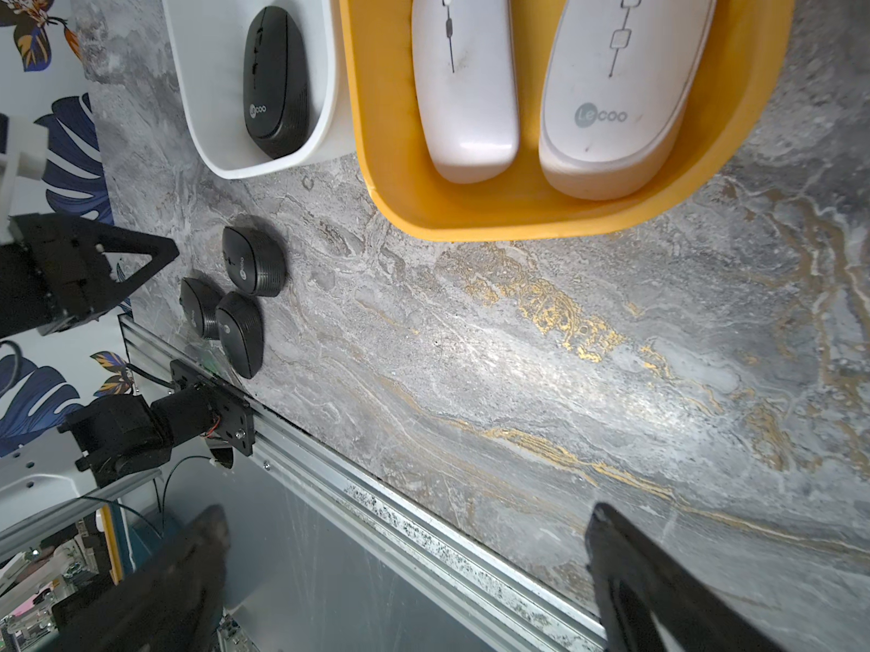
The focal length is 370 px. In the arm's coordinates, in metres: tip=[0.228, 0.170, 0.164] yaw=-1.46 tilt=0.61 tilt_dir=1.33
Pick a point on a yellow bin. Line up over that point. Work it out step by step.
Yellow bin: pixel (404, 195)
Where the gripper would land: (558, 347)
Gap right in the image: about -0.073 m
Gap up in the image: about 0.083 m
Image right, in the arm's axes = (cos(yaw), sin(yaw)) = (cos(-1.46), sin(-1.46)) = (0.111, -0.994)
Image up, in the arm's axes = (-sin(yaw), cos(yaw)) = (0.994, 0.111)
Move = gap right * image right + gap up * image up = -0.073 * (0.111, -0.994) + 0.083 * (0.994, 0.111) = (0.074, 0.082) m
Target = tip + move = (0.228, 0.170) + (0.074, 0.082) = (0.302, 0.252) m
Length of the move = sqrt(0.074^2 + 0.082^2) = 0.110 m
Already lined up (within 0.02 m)? 0.110 >= 0.02, so no
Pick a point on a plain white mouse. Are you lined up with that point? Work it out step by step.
Plain white mouse: pixel (462, 30)
Where the gripper would land: (558, 347)
Gap right in the image: about -0.052 m
Gap up in the image: about 0.156 m
Image right, in the arm's axes = (cos(yaw), sin(yaw)) = (cos(-1.46), sin(-1.46)) = (0.111, -0.994)
Image up, in the arm's axes = (-sin(yaw), cos(yaw)) = (0.994, 0.111)
Move = gap right * image right + gap up * image up = -0.052 * (0.111, -0.994) + 0.156 * (0.994, 0.111) = (0.149, 0.069) m
Target = tip + move = (0.228, 0.170) + (0.149, 0.069) = (0.377, 0.239) m
Length of the move = sqrt(0.149^2 + 0.069^2) = 0.164 m
Lined up (within 0.02 m)? 0.164 >= 0.02, so no
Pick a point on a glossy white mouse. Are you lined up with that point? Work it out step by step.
Glossy white mouse: pixel (629, 46)
Where the gripper would land: (558, 347)
Gap right in the image: about 0.023 m
Gap up in the image: about 0.134 m
Image right, in the arm's axes = (cos(yaw), sin(yaw)) = (cos(-1.46), sin(-1.46)) = (0.111, -0.994)
Image up, in the arm's axes = (-sin(yaw), cos(yaw)) = (0.994, 0.111)
Move = gap right * image right + gap up * image up = 0.023 * (0.111, -0.994) + 0.134 * (0.994, 0.111) = (0.136, -0.008) m
Target = tip + move = (0.228, 0.170) + (0.136, -0.008) = (0.364, 0.162) m
Length of the move = sqrt(0.136^2 + (-0.008)^2) = 0.136 m
Lined up (within 0.02 m)? 0.136 >= 0.02, so no
